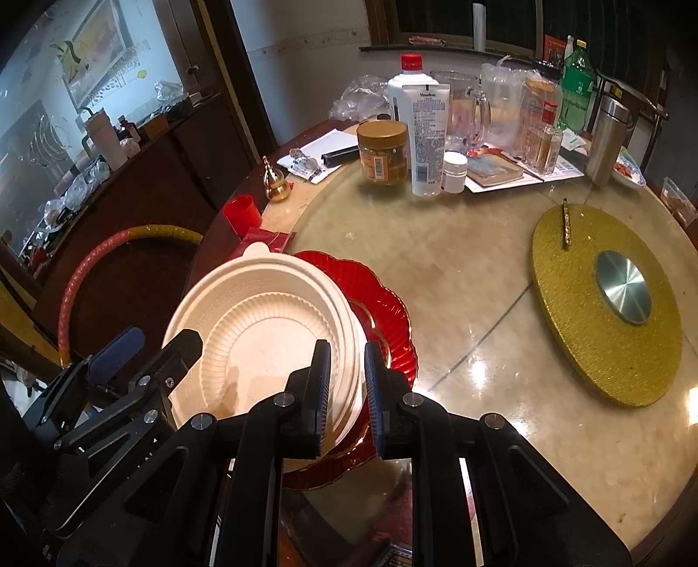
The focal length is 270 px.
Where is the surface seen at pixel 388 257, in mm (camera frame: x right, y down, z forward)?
(52, -34, 327)

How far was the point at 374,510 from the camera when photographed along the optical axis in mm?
174

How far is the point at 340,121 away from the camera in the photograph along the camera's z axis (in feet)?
1.94

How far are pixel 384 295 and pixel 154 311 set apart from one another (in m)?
1.00

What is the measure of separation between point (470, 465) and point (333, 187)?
0.43m

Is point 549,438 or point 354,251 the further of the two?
point 354,251

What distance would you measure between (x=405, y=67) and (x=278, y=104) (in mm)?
1570

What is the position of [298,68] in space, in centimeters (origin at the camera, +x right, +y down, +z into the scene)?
(-28.4, -130.1, 120.9)

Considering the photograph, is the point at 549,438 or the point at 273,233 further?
the point at 273,233

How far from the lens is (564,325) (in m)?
0.21

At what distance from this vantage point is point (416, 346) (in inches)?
10.18

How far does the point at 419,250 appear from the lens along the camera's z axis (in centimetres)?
32.7

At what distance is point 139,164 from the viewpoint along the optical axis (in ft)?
2.34

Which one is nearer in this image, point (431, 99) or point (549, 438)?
point (549, 438)

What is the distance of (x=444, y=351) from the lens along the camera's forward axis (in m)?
0.25

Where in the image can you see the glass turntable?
(458, 279)

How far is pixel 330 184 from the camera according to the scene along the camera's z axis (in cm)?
43.2

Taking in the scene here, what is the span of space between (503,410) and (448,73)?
46.0 cm
